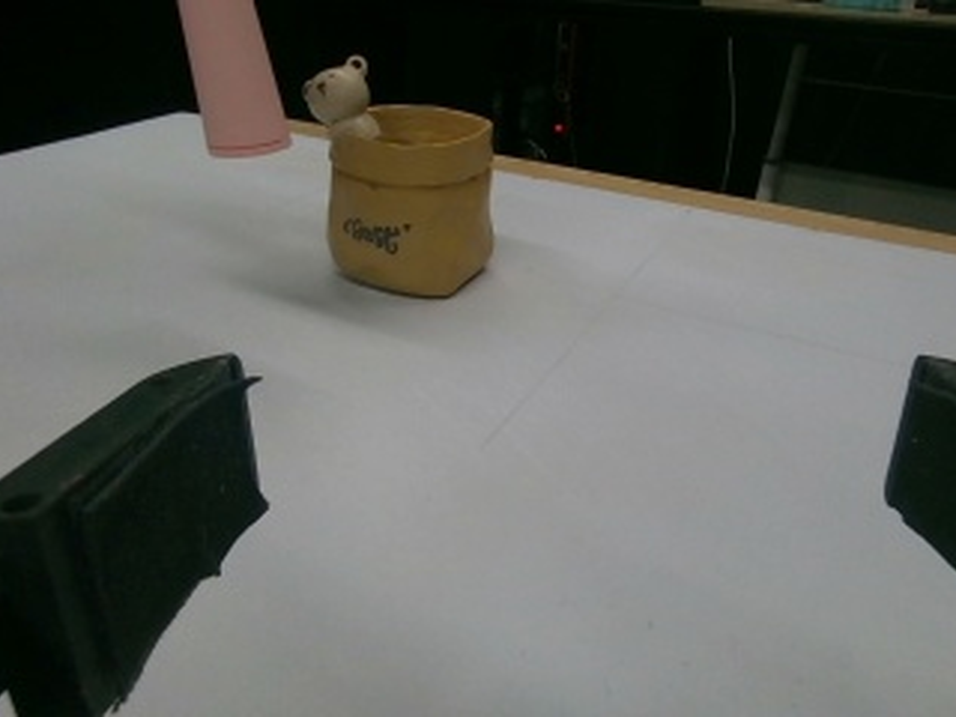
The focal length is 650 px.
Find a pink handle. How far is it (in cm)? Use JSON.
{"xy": [234, 76], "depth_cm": 23.5}
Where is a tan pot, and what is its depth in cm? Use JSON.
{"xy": [407, 201], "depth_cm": 29.5}
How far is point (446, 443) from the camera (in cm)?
23.3
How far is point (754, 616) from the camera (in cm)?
17.4
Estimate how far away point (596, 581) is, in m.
0.18
